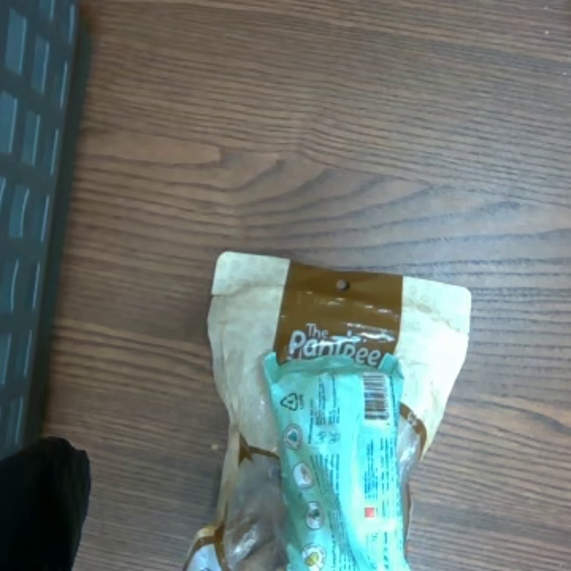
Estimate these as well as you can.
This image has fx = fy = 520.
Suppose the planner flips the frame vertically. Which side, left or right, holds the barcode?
Right.
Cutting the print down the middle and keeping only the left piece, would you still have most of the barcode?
No.
